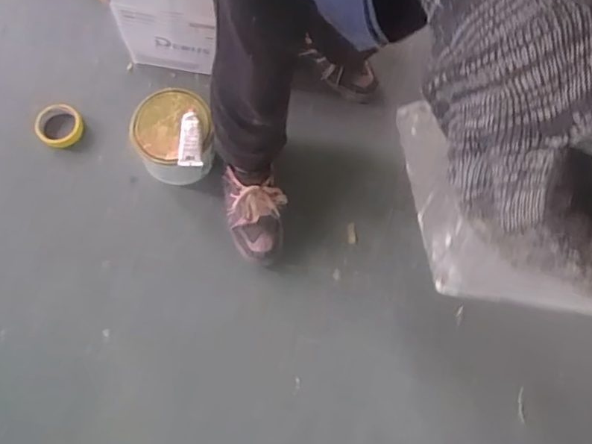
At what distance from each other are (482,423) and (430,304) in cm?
22.6

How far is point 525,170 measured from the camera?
19.1 centimetres

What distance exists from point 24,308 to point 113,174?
0.311m

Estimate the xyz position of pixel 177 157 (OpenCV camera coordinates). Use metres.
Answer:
(-0.225, -0.125, 1.053)

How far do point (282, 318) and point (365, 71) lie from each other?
55.9cm

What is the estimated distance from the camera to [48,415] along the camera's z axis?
1078mm

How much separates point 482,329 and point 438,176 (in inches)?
36.05

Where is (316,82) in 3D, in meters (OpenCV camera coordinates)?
(0.044, -0.313, 1.217)

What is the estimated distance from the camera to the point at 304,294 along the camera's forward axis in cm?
114.1

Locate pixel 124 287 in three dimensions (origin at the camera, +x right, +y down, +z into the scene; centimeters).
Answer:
(-34.3, 12.4, 114.2)

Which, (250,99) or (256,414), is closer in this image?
(250,99)

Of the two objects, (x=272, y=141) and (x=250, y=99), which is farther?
(x=272, y=141)

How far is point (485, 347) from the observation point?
112.8 cm

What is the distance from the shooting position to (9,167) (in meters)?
1.344

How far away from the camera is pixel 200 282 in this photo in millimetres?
1149

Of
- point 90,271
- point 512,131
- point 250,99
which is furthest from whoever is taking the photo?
point 90,271

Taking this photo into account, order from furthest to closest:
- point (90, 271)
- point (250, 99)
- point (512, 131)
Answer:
point (90, 271) → point (250, 99) → point (512, 131)

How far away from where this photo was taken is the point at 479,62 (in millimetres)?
188

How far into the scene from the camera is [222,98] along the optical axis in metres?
0.837

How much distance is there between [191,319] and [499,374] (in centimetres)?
59.5

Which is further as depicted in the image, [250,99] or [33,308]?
[33,308]

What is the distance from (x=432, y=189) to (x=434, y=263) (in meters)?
0.040

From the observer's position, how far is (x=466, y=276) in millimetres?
288
